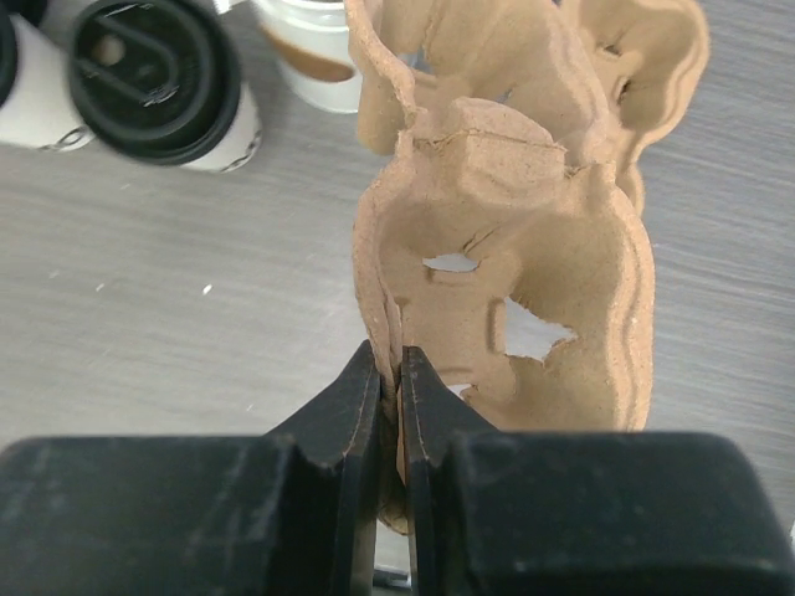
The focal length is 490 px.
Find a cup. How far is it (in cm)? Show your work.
Position in the image: (158, 87)
Endpoints: (70, 86), (247, 86)
Apparent span = 247 - 70 = 177 px
Real span ~ 8.4 cm
Distance from the camera = focal length * real span / apparent span = 490 * 8.4 / 177 = 23.3 cm
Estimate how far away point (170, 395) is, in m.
0.374
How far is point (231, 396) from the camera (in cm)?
37.6
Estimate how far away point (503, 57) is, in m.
0.194
